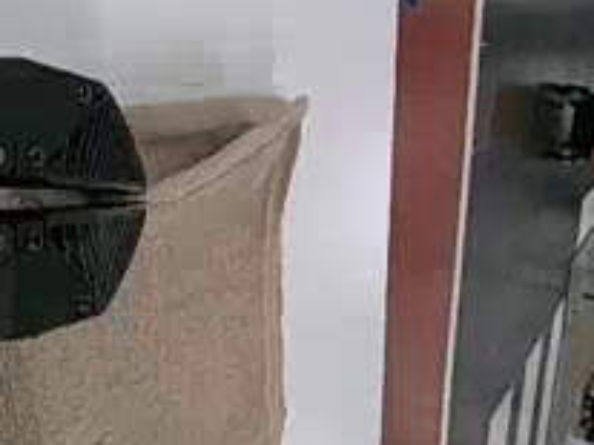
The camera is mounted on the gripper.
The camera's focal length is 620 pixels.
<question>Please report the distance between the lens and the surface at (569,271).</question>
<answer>About 607.0 centimeters.</answer>
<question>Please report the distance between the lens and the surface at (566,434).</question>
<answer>About 738.7 centimeters.</answer>
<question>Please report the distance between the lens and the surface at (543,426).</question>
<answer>About 620.8 centimeters.</answer>
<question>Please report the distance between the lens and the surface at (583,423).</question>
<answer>About 840.1 centimeters.</answer>
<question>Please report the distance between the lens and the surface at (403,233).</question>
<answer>About 252.5 centimeters.</answer>
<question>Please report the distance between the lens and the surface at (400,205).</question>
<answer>About 245.8 centimeters.</answer>
